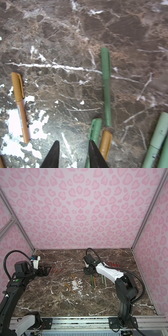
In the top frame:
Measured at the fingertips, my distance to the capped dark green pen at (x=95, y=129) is 9.1cm.
